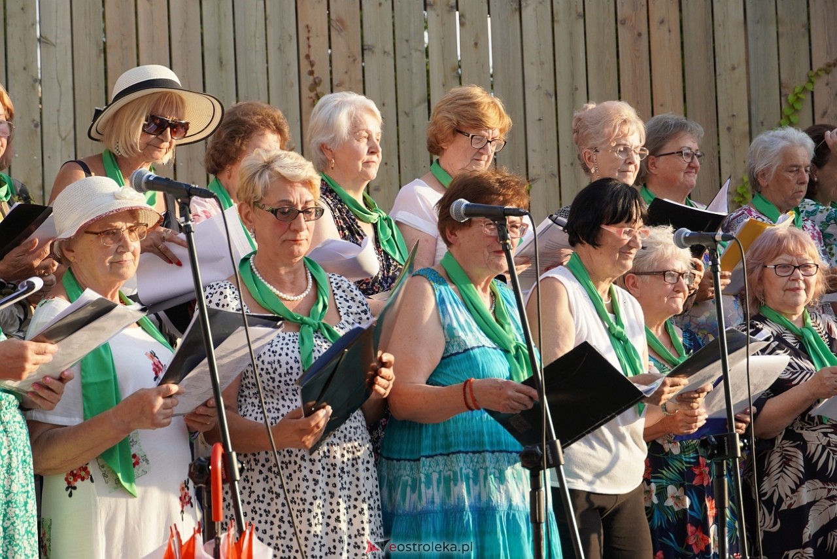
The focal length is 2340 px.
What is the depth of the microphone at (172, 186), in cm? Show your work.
Opposite edges: (133, 172), (215, 197)
Physical size parallel to the image plane ≈ 23.9 cm
Size in pixels = √((215 − 133)² + (197 − 172)²) = 86 px
Depth = focal length × physical size ÷ size in pixels = 2340 × 23.9 ÷ 86 = 650.3 cm
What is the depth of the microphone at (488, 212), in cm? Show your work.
Opposite edges: (449, 210), (526, 210)
Physical size parallel to the image plane ≈ 24.2 cm
Size in pixels = 526 − 449 = 77 px
Depth = focal length × physical size ÷ size in pixels = 2340 × 24.2 ÷ 77 = 735.4 cm
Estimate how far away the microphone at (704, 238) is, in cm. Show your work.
Opposite edges: (673, 238), (735, 238)
Physical size parallel to the image plane ≈ 22.0 cm
Size in pixels = 735 − 673 = 62 px
Depth = focal length × physical size ÷ size in pixels = 2340 × 22.0 ÷ 62 = 830.3 cm
